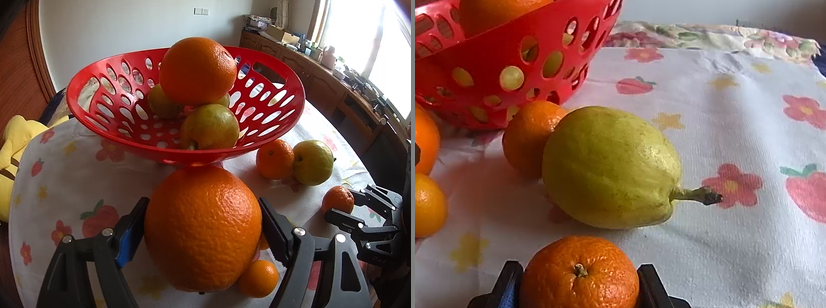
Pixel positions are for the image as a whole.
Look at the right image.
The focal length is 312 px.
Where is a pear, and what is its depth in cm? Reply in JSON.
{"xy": [612, 167], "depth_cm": 12.6}
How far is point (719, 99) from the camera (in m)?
0.232
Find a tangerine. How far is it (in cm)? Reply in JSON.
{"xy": [579, 296], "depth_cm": 9.1}
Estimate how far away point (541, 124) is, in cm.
16.6
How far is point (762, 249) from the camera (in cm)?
13.4
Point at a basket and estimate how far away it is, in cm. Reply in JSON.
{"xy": [532, 32], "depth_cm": 15.1}
